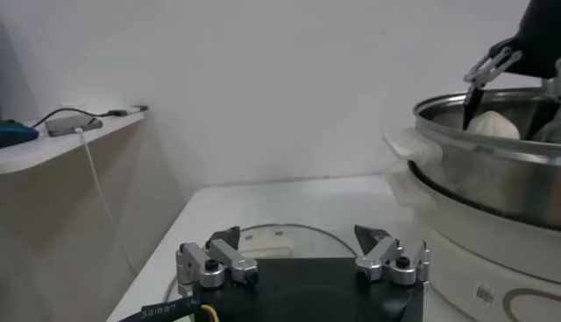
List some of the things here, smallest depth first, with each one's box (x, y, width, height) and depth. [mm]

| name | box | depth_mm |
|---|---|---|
| white electric steamer pot | [384, 88, 177, 234] | 267 |
| white wall shelf | [0, 113, 145, 61] | 382 |
| white steamed bun | [466, 111, 55, 28] | 390 |
| dark teal object | [0, 122, 39, 26] | 439 |

